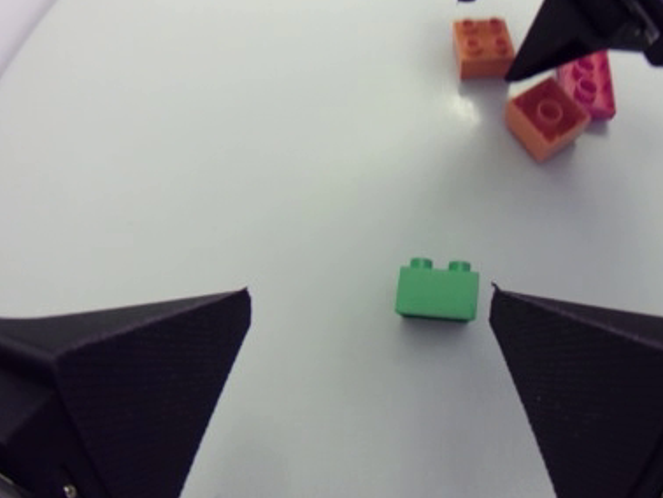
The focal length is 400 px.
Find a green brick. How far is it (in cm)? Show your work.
Position in the image: (441, 290)
Endpoints: (396, 285), (478, 293)
Size in pixels = √((478 - 396)² + (293 - 285)²) = 82 px
Actual size ≈ 3.2 cm
Distance = focal length × actual size / size in pixels = 400 × 3.2 / 82 = 15.6 cm
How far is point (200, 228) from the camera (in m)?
0.211
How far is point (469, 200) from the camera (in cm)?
19.1
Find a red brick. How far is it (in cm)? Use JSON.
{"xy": [590, 83], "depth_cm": 19.4}
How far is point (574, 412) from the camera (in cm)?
6.7
